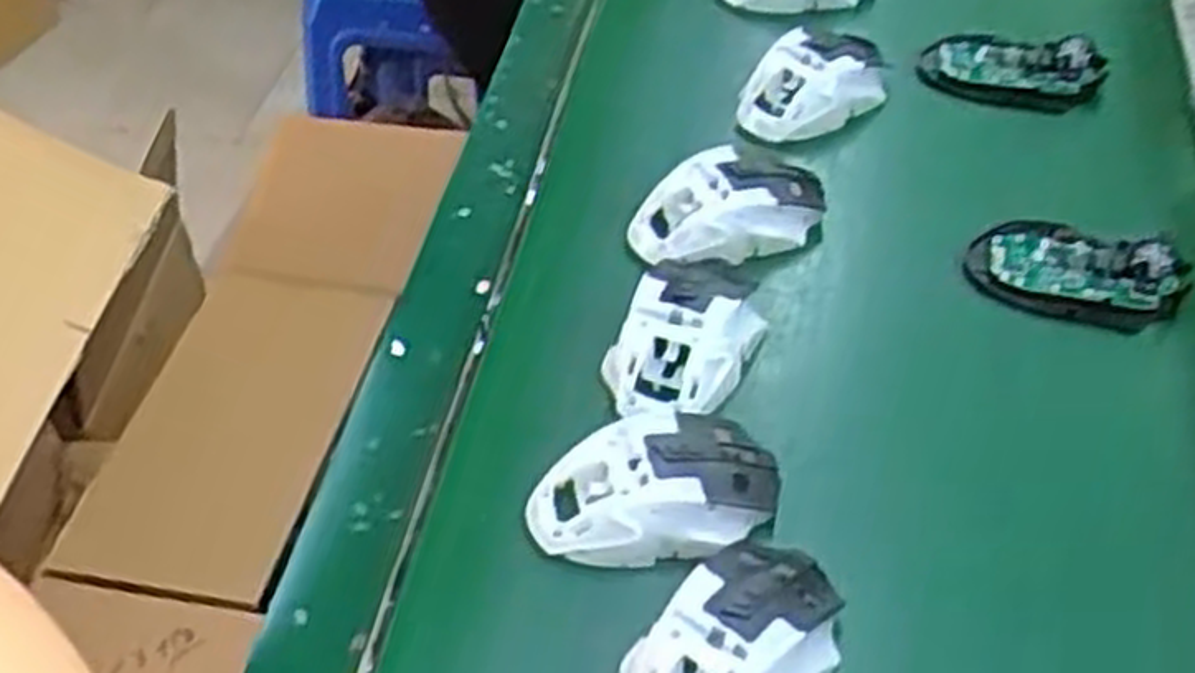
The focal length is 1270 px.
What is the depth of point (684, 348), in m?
0.632
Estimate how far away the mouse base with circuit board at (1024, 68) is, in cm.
82.5
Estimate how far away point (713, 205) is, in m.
0.696
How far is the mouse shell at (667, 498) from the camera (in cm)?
58.7
